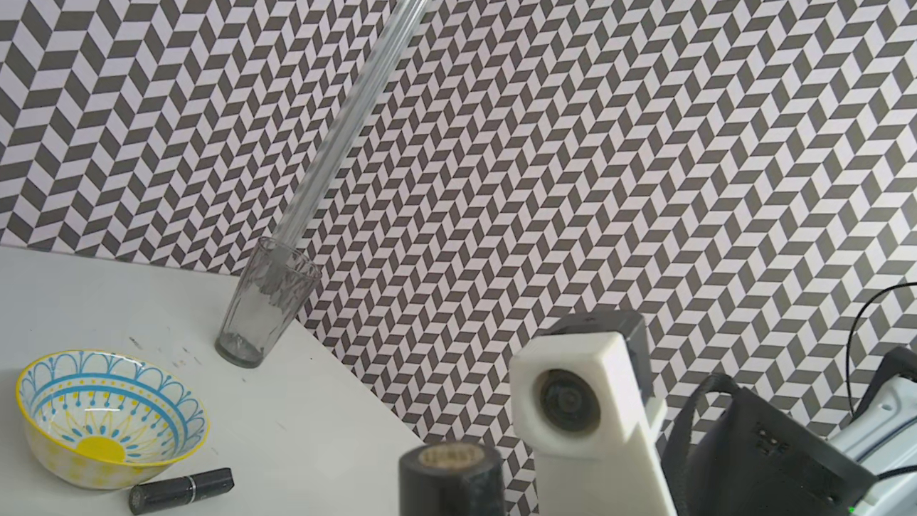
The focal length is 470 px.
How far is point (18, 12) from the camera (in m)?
0.426
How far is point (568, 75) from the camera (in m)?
0.706
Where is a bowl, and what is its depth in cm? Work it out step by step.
Position in the image: (113, 418)
Edge pixels: (96, 350), (131, 484)
Size in the image = sqrt((131 - 96)**2 + (484 - 350)**2) = 138 px
Physical size ~ 11.0 cm
Distance from the camera = focal length * physical size / size in the image = 470 * 11.0 / 138 = 37.5 cm
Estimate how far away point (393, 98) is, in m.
0.802
